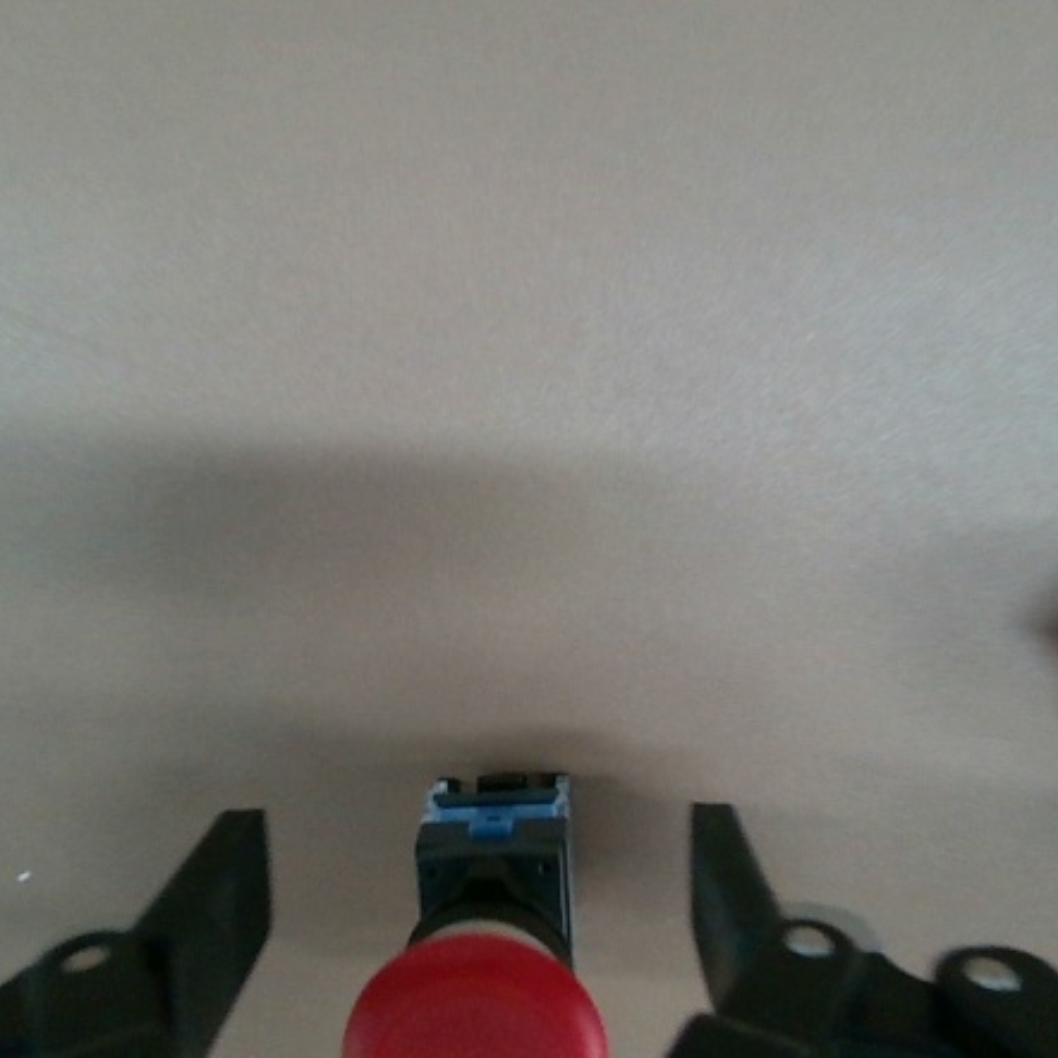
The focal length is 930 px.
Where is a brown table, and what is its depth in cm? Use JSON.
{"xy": [532, 269], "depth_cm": 19.9}
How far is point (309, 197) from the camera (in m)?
0.199
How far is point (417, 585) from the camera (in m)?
0.204
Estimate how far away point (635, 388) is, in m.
0.200
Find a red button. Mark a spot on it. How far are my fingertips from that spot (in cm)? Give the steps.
Where the fingertips would meet: at (480, 844), depth ≈ 16.4 cm
Red button: at (477, 1018), depth ≈ 12.9 cm
Ahead = object depth - fingertip depth = 12.9 - 16.4 = -3.5 cm
Right of the fingertips ≈ 0.2 cm
Down from the fingertips ≈ 1.1 cm
Distance = sqrt(ahead^2 + right^2 + down^2) = sqrt((-3.5)^2 + 0.2^2 + 1.1^2) = 3.7 cm
